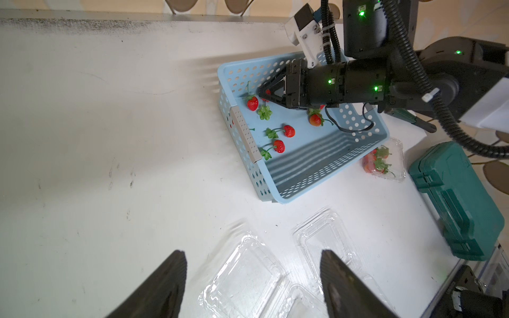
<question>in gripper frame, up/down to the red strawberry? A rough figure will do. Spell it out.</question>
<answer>up: two centimetres</answer>
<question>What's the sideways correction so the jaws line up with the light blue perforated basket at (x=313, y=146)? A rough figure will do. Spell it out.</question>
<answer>right: thirteen centimetres</answer>
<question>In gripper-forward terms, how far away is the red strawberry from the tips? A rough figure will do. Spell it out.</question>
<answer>twenty-nine centimetres</answer>
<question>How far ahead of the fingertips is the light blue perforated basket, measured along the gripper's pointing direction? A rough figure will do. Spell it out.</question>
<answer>twenty-nine centimetres</answer>
